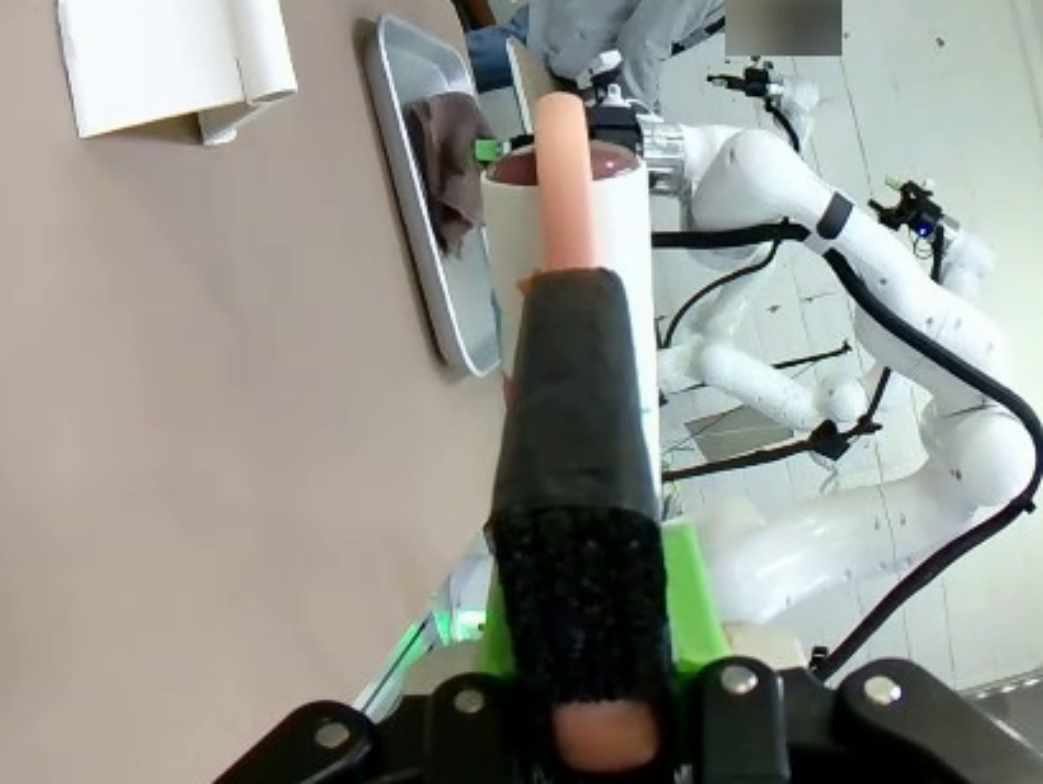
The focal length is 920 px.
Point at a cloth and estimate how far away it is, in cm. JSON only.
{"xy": [443, 126], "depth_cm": 97.0}
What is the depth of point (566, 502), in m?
0.097
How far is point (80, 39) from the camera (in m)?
0.381
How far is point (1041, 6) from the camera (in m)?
3.318
